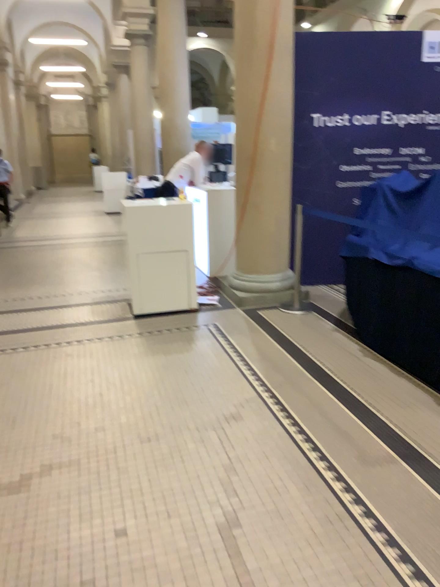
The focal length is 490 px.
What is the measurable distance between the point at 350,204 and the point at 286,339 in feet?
5.60

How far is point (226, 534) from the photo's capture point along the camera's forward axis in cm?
187

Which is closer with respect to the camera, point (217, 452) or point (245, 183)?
point (217, 452)

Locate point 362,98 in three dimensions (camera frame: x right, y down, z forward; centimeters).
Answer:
(139, -182, 475)

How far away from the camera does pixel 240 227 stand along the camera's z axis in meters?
4.72

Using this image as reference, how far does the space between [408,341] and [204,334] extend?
1562 mm

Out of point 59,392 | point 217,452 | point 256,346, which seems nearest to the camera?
point 217,452

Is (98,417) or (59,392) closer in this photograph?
(98,417)

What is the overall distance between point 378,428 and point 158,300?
238cm

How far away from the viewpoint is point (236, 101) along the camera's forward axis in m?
4.42

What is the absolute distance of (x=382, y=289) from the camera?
3.38m

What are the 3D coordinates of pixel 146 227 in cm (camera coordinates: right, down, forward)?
(-63, -52, 426)

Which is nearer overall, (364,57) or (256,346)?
(256,346)

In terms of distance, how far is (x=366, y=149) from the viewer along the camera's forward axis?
486 cm

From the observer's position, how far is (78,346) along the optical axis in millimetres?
3777

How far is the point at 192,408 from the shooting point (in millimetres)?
2812

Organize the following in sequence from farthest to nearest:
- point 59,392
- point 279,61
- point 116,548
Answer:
point 279,61 → point 59,392 → point 116,548

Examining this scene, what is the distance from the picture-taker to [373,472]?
7.31ft

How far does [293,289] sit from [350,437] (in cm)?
231

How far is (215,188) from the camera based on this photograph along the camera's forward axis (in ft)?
15.8

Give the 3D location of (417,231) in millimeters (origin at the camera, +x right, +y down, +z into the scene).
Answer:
(1340, -375, 3320)

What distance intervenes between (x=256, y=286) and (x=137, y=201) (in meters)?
1.36

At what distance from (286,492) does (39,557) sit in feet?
3.27
